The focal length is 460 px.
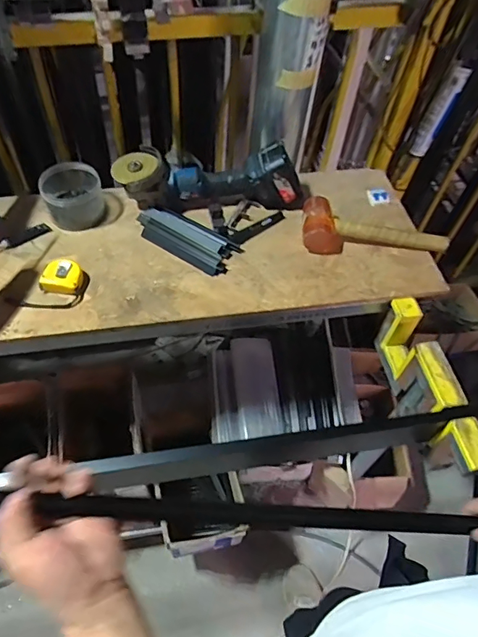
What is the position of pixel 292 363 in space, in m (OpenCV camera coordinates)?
(0.140, 0.125, 1.223)

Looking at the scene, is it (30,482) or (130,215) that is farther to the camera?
(130,215)

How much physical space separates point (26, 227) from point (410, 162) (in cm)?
97.5

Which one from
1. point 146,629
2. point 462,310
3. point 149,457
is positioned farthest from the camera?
point 462,310

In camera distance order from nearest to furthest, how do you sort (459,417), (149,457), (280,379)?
(149,457) → (459,417) → (280,379)

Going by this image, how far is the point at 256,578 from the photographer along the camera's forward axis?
4.416 feet

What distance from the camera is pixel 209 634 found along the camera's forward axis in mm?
1252

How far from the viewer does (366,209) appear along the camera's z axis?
1003 mm

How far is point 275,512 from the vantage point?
4.454 feet

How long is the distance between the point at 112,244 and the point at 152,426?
0.617 meters

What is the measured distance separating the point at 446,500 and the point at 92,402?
120.8 centimetres

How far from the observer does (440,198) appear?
200.0cm

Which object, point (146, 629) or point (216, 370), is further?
point (216, 370)

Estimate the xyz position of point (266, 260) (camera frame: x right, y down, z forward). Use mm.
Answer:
(52, -110, 916)

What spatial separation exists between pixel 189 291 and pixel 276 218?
262 mm

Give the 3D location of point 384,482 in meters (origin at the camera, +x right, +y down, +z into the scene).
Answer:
(0.424, 0.484, 1.323)

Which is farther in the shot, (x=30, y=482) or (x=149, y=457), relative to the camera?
(x=149, y=457)

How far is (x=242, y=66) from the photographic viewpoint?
116.2 centimetres

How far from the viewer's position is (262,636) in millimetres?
1272

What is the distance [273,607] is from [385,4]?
1.560 meters

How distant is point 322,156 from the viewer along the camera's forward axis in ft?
7.546

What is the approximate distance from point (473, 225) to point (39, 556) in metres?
2.057

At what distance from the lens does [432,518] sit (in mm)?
493
